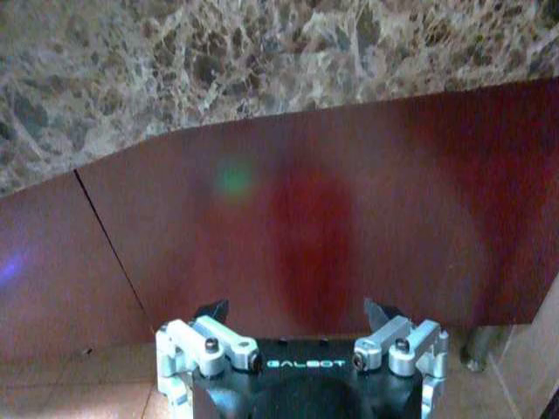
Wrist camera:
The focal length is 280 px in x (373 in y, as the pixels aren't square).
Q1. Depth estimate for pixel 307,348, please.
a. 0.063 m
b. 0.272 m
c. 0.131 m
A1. c. 0.131 m

